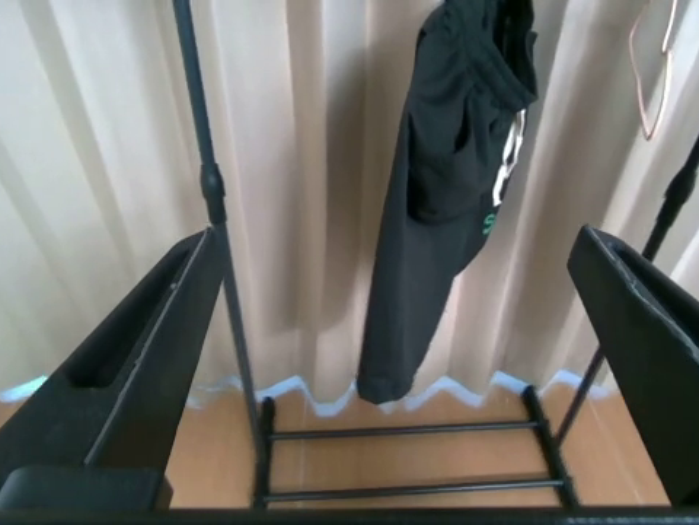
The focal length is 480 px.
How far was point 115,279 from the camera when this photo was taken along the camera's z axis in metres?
1.200

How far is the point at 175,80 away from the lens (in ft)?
3.021

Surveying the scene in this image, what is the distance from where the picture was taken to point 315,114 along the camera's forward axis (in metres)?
0.875

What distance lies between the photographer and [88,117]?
0.943 m

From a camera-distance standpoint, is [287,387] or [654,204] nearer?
[654,204]

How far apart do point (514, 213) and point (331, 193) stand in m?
0.386

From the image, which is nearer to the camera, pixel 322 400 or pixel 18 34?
pixel 18 34

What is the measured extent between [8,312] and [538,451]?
1.457m

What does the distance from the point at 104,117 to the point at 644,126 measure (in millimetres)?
1029

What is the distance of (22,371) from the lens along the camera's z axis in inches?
55.54

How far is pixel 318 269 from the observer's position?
109.5 cm

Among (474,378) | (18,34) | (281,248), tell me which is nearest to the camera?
(18,34)

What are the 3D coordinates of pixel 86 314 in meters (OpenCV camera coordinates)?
(-0.694, 0.137, 1.278)

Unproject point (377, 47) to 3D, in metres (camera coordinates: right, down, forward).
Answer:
(0.051, -0.373, 0.819)

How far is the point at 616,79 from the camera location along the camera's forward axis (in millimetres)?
842

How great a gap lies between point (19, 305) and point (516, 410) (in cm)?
138.8

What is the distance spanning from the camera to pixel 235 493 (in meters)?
1.195

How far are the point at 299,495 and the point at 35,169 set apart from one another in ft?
3.157

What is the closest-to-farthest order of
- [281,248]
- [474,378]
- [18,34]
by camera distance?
[18,34]
[281,248]
[474,378]

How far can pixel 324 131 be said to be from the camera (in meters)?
0.876

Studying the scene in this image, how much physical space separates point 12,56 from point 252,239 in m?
0.545

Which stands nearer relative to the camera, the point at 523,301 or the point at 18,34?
the point at 18,34

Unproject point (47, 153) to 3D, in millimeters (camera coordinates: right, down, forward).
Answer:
(-622, -224, 996)
